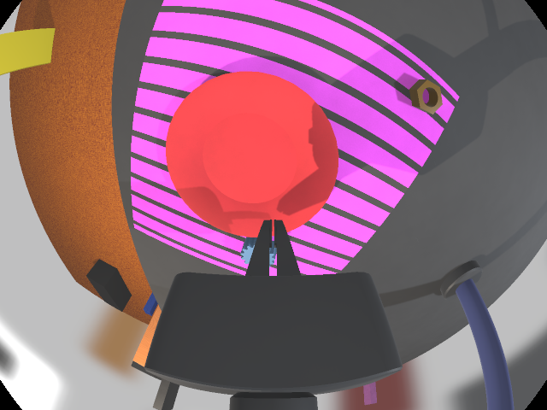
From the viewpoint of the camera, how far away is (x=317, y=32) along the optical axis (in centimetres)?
11.1

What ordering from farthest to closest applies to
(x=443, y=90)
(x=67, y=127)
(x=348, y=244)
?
(x=67, y=127) > (x=348, y=244) > (x=443, y=90)

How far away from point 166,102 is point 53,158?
2744 mm

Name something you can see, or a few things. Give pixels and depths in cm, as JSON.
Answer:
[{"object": "nut", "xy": [432, 96], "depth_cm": 11.5}, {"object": "plate", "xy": [251, 153], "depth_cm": 16.7}]

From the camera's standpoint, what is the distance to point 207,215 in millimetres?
196

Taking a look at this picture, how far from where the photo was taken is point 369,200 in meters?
0.183

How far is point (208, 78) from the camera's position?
13.8 centimetres

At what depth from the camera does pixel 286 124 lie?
149 mm

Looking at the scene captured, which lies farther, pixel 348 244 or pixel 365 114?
pixel 348 244

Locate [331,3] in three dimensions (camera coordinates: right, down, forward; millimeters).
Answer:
(44, -155, 95)

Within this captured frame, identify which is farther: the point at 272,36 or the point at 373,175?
the point at 373,175

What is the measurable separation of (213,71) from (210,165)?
0.085 m

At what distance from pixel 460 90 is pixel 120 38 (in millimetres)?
335

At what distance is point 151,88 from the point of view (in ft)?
0.470

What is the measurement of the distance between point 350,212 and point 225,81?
0.537ft

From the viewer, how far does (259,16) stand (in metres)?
0.107

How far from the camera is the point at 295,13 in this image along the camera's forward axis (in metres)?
0.104

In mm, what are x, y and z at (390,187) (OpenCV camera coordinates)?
(113, -17, 173)
